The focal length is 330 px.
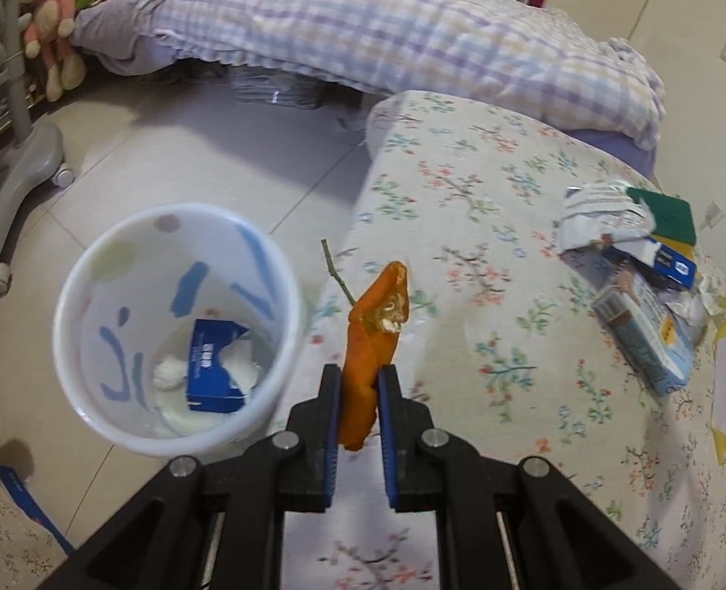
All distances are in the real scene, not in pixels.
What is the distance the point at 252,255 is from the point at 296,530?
0.195m

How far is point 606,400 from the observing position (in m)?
0.189

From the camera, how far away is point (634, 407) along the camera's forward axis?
18.9 cm

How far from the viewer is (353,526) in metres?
0.136

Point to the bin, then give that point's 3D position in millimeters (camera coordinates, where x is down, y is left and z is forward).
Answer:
(177, 325), at (35, 211, 339)

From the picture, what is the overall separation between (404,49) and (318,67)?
0.156m

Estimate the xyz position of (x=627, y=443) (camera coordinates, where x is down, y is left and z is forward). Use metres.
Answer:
(0.113, -0.199, 0.173)

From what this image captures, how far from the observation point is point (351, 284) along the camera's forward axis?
211mm

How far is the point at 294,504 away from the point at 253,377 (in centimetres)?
30.4

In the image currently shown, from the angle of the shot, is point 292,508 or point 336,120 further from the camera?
point 336,120

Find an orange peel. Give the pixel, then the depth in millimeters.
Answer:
[373,342], 120 millimeters

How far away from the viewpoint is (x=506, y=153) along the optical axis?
0.310 metres

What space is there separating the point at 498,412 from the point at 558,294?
4.43 inches

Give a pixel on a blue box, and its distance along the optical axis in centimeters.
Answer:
(215, 369), 32.4 centimeters

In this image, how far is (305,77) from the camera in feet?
2.471

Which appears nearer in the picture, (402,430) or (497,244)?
(402,430)

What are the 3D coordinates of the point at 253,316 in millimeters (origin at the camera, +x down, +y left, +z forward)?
(22, 116, 341)

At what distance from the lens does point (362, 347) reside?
11.9 cm

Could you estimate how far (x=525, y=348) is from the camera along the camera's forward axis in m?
0.200

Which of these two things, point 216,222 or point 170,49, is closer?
point 216,222
